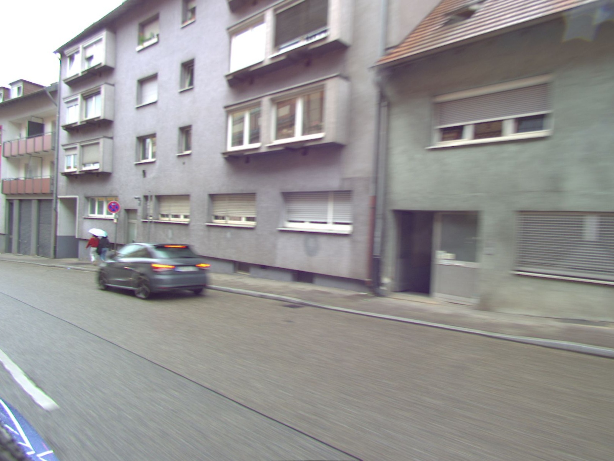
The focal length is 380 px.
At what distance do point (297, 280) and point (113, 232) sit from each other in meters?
12.9

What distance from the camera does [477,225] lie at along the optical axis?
8371 millimetres

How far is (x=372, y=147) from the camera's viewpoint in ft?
33.0

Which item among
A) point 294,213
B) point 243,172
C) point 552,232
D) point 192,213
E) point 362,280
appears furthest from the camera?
point 192,213

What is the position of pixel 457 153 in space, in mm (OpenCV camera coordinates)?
(3357, -1682, 8454)

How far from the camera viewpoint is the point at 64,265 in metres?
20.2

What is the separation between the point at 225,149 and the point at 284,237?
4.61 meters

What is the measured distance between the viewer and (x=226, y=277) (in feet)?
31.0

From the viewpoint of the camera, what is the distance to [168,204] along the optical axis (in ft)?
58.0

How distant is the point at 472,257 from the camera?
8.43 metres

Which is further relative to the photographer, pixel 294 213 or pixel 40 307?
pixel 294 213

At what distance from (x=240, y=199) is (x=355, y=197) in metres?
5.43

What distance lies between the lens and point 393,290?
9.83m

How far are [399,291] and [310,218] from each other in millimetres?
3570

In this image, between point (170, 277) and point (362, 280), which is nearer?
point (170, 277)

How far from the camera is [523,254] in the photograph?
7612 millimetres

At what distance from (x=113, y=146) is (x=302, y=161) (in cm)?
1363

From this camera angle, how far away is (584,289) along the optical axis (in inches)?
266

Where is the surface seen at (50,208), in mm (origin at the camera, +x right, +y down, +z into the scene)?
(-17216, -1446, 26178)

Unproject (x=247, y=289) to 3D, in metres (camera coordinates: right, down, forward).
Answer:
(-1.70, 1.62, 11.00)

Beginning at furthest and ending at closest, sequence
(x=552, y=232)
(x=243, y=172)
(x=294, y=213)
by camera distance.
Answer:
(x=243, y=172) > (x=294, y=213) > (x=552, y=232)

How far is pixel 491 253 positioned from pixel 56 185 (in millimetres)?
26455

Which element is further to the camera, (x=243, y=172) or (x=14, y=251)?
(x=14, y=251)
